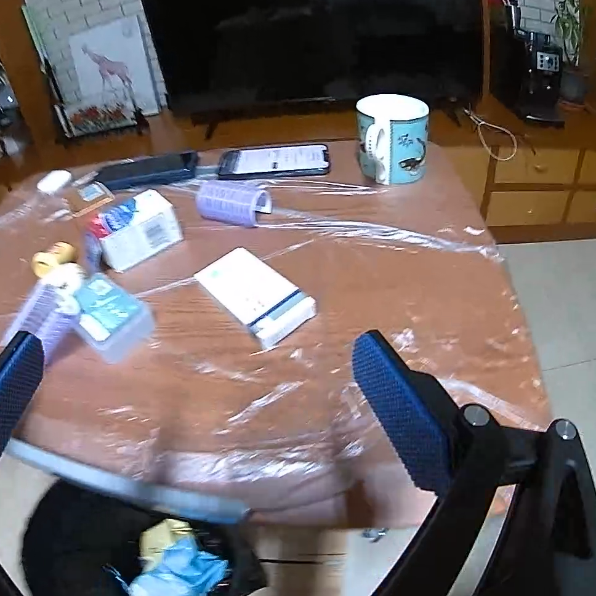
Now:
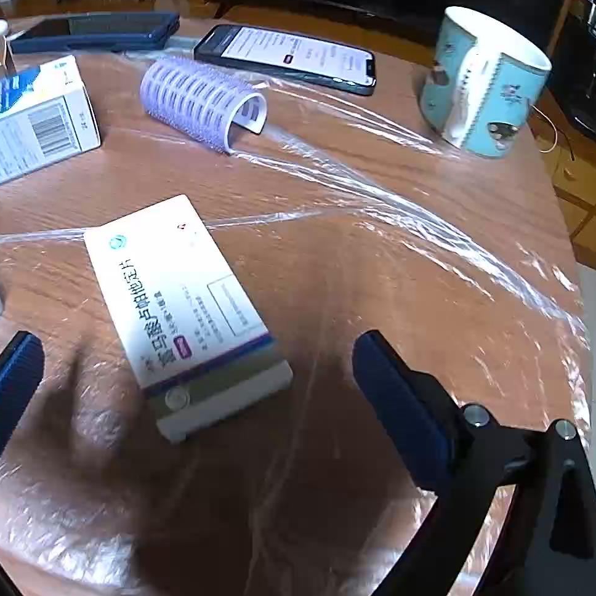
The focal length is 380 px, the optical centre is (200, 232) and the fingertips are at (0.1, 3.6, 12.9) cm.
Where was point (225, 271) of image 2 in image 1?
[273, 272]
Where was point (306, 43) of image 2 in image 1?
[283, 151]
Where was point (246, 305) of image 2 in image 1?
[287, 282]
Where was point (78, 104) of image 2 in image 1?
[169, 216]
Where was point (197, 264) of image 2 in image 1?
[258, 272]
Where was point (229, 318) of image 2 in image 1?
[280, 286]
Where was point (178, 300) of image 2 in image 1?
[254, 287]
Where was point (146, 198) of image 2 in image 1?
[219, 257]
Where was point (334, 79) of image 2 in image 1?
[304, 169]
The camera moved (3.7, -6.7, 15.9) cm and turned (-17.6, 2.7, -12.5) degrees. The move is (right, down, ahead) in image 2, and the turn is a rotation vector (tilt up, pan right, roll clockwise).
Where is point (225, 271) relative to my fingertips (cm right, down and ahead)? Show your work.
Match in image 1: (273, 272)
Lens distortion: small
Without the rotation = (273, 272) rotated by (17.6, -2.7, 12.5) degrees = (258, 168)
Shift in y = 168 - 271 = -103 px
Pixels from centre = 168 - 232 = -64 px
Depth = (focal length * move down - pixels from centre * move ahead) / shift = (380 * (-6.7) - (-64) * 15.9) / (-103) = (-2546 - (-1017.6)) / (-103) = -1528.4 / (-103) = 14.8 cm
Right of the camera = (x - centre x) * depth / focal length = (225 - 200) * 14.8 / 380 = 1.0 cm
Down from the camera = (y - centre y) * depth / focal length = (271 - 232) * 14.8 / 380 = 1.5 cm
Offset = (right, down, depth) - fingertips = (1.0, 1.5, 14.8) - (0.1, 3.6, 12.9) = (0.9, -2.1, 1.9) cm
Would closing now pinch that exact spot? no
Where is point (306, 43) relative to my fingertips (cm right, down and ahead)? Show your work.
Match in image 1: (283, 151)
Lens distortion: too large to triangulate
Depth ~ 28.5 cm
Right of the camera ~ 9.0 cm
Down from the camera ~ -16.1 cm
Offset = (right, down, depth) - fingertips = (9.0, -16.1, 28.5) - (0.1, 3.6, 12.9) = (8.9, -19.7, 15.6) cm
Would closing now pinch that exact spot? no
